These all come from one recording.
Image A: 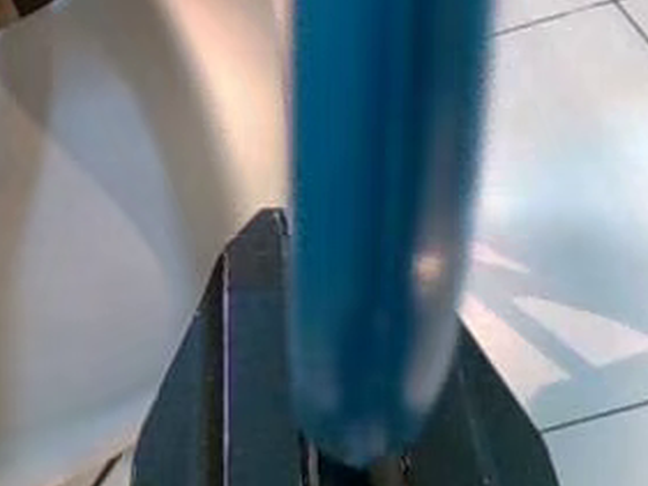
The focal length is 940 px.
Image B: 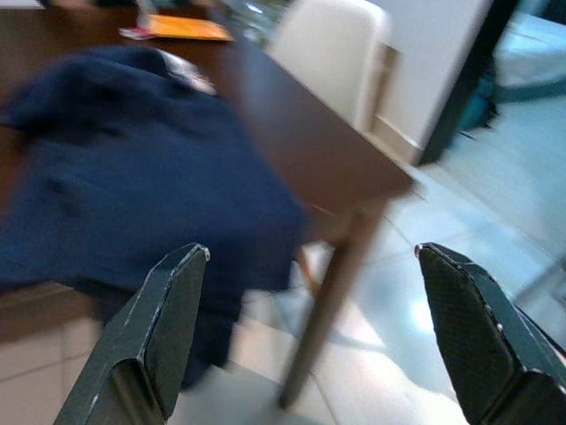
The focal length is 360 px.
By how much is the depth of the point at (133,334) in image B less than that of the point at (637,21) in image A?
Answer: 1.172 metres
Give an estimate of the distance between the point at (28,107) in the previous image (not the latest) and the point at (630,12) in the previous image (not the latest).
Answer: 0.872 metres
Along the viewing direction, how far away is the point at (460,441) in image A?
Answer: 0.077 metres
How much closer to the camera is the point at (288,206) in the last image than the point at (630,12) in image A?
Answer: 0.914 metres
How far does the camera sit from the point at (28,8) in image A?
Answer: 0.806 metres
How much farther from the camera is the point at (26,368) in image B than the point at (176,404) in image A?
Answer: 0.781 metres
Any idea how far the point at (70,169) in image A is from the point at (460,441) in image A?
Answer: 0.605 metres
